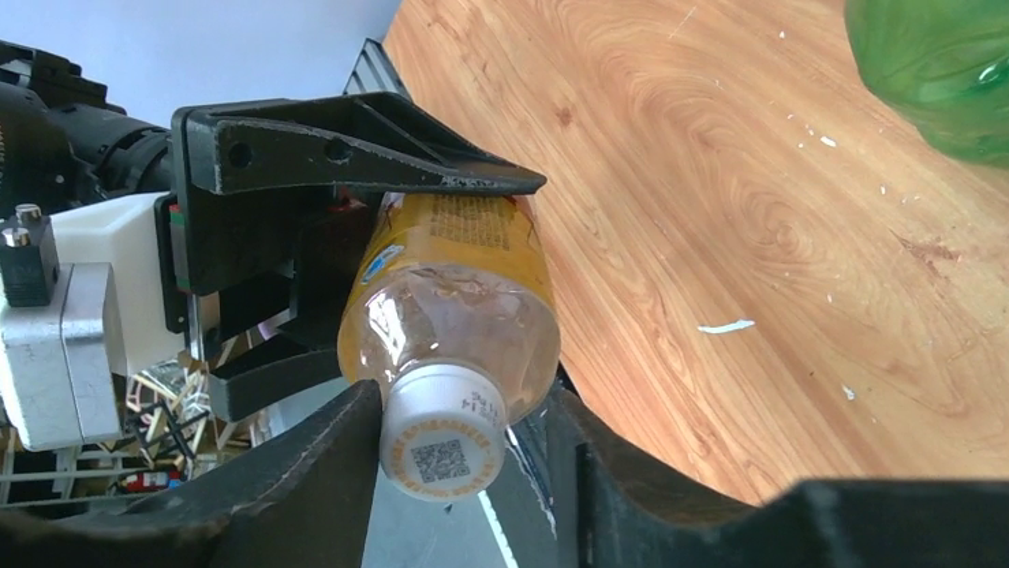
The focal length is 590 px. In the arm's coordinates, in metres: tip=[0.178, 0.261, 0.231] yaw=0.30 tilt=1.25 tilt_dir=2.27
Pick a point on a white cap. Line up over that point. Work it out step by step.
White cap: at (445, 415)
Going straight down, the gripper lands at: (514, 397)
Offset right in the picture ≈ 0.013 m (measured in the arm's xy plane; from this camera angle, the point appears left of the landing spot)
Offset up in the picture ≈ -0.005 m
Picture right, in the arm's axes = (cos(yaw), sin(yaw)) = (cos(0.30), sin(0.30)) = (0.955, 0.296)
Picture up, in the arm's axes = (-sin(yaw), cos(yaw)) = (-0.296, 0.955)
Move = offset right × picture right + offset up × picture up = 0.013 × (0.955, 0.296) + (-0.005) × (-0.296, 0.955) = (0.014, -0.001) m
Goal = tip + move = (0.178, 0.261) + (0.014, -0.001) = (0.192, 0.260) m
Length of the move = √(0.014² + (-0.001)²) = 0.014 m
Lined up to begin with (within 0.02 m)? 0.014 < 0.02, so yes
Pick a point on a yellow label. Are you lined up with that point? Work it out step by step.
Yellow label: at (469, 231)
Going straight down, the gripper lands at: (514, 397)
Offset right in the picture ≈ -0.020 m
Offset up in the picture ≈ 0.053 m
Picture right, in the arm's axes = (cos(yaw), sin(yaw)) = (cos(0.30), sin(0.30)) = (0.955, 0.296)
Picture up, in the arm's axes = (-sin(yaw), cos(yaw)) = (-0.296, 0.955)
Move = offset right × picture right + offset up × picture up = -0.020 × (0.955, 0.296) + 0.053 × (-0.296, 0.955) = (-0.035, 0.045) m
Goal = tip + move = (0.178, 0.261) + (-0.035, 0.045) = (0.143, 0.306) m
Length of the move = √((-0.035)² + 0.045²) = 0.057 m
Lined up (within 0.02 m)? 0.057 ≥ 0.02, so no
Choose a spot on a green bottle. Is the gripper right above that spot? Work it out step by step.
Green bottle: at (963, 60)
Going straight down, the gripper lands at: (514, 397)
Offset right in the picture ≈ 0.093 m
Offset up in the picture ≈ 0.092 m
Picture right, in the arm's axes = (cos(yaw), sin(yaw)) = (cos(0.30), sin(0.30)) = (0.955, 0.296)
Picture up, in the arm's axes = (-sin(yaw), cos(yaw)) = (-0.296, 0.955)
Move = offset right × picture right + offset up × picture up = 0.093 × (0.955, 0.296) + 0.092 × (-0.296, 0.955) = (0.062, 0.115) m
Goal = tip + move = (0.178, 0.261) + (0.062, 0.115) = (0.240, 0.376) m
Length of the move = √(0.062² + 0.115²) = 0.131 m
Lined up (within 0.02 m)? 0.131 ≥ 0.02, so no
